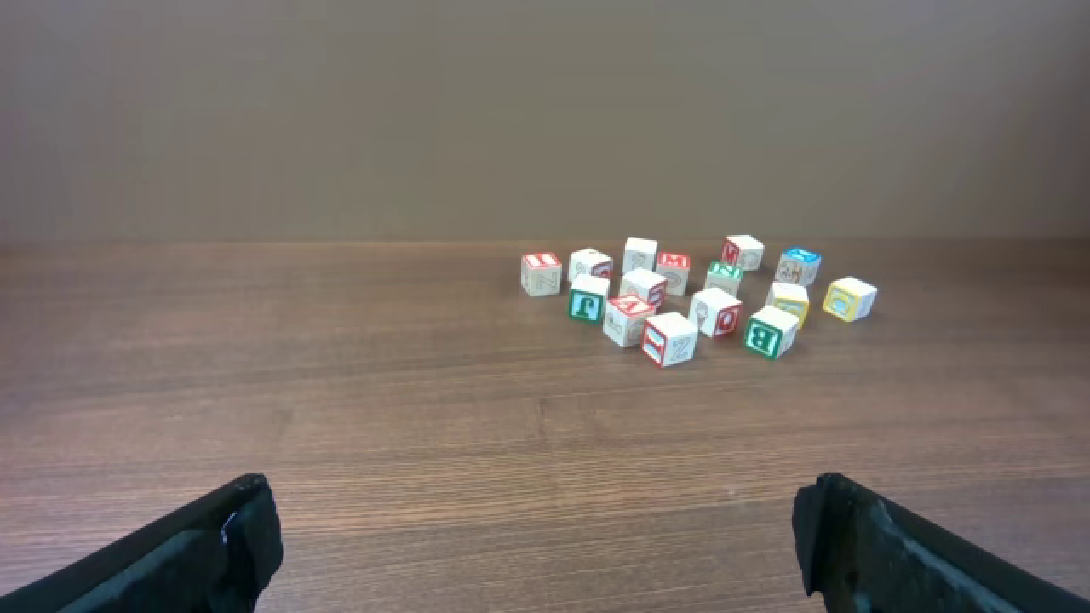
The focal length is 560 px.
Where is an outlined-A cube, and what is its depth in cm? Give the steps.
Location: (631, 309)
Endpoints: (614, 341), (635, 297)
Apparent size = √((635 - 614)² + (341 - 297)²) = 49 px
Physical size ≈ 4.1 cm
Distance from the camera = focal length · physical size / apparent size = 560 · 4.1 / 49 = 46.9 cm
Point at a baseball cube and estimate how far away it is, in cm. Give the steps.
Location: (668, 329)
Endpoints: (665, 367), (673, 311)
Apparent size = √((673 - 665)² + (367 - 311)²) = 57 px
Physical size ≈ 4.5 cm
Distance from the camera = focal length · physical size / apparent size = 560 · 4.5 / 57 = 44.2 cm
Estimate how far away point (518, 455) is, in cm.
34.1
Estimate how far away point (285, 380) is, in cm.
39.1
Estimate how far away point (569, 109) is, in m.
0.57
